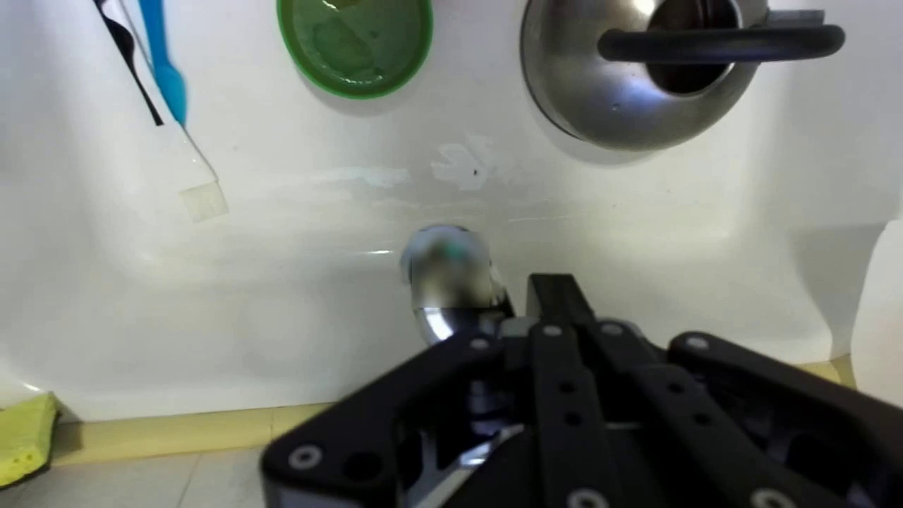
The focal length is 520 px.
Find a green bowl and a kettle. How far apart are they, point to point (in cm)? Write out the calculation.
Green bowl: at (355, 39), depth ≈ 41.8 cm
Kettle: at (653, 78), depth ≈ 38.2 cm
Gap in the image plane ≈ 23.1 cm
Depth gap = 41.8 - 38.2 = 3.6 cm
Distance = √(gap in the image plane² + depth gap²) = √(23.1² + 3.6²) = 23.4 cm
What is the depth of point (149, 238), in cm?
48.0
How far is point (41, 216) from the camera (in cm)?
39.9
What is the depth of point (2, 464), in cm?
31.1
